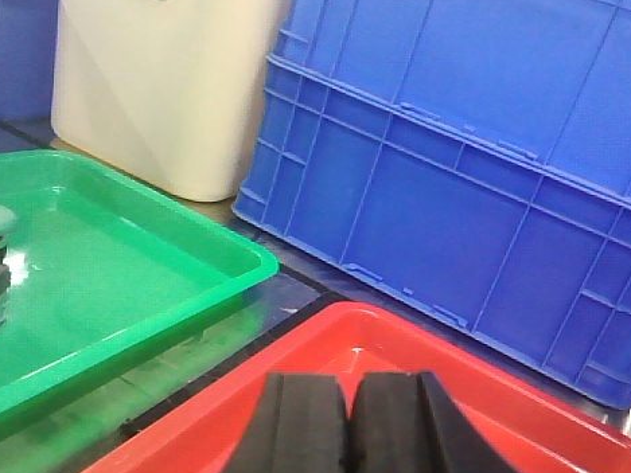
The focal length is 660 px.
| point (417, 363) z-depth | 0.49 metres |
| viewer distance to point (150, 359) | 0.43 metres |
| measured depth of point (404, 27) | 0.56 metres |
